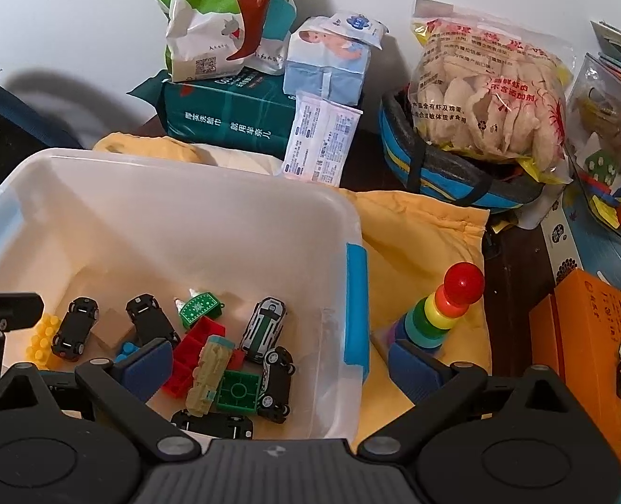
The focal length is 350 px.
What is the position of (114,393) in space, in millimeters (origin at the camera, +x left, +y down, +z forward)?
(43, 32, 65)

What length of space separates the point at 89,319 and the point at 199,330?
103 millimetres

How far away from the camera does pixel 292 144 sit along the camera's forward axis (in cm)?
40.8

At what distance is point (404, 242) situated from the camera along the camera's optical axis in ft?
1.288

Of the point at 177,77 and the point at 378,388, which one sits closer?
the point at 378,388

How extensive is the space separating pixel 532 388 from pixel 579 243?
49.2cm

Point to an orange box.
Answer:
(592, 345)

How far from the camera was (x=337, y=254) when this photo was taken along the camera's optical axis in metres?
0.221

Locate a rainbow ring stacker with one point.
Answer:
[438, 316]

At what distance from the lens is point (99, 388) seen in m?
0.066

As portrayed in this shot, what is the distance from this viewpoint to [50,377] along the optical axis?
69 millimetres

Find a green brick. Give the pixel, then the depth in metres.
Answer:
(238,391), 0.256 metres

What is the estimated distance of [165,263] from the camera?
0.297 meters

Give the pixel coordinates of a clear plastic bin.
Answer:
(201, 179)

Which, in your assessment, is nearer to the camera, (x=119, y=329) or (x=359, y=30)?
(x=119, y=329)

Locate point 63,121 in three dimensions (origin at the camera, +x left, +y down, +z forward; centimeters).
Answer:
(69.5, -38.0, 77.5)

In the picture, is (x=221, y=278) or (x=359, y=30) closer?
(x=221, y=278)

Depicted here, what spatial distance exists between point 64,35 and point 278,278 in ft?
2.674

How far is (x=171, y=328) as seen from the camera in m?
0.280

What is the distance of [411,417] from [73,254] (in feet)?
1.116

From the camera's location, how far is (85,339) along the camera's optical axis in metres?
0.251

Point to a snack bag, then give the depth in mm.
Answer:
(489, 90), 348 mm
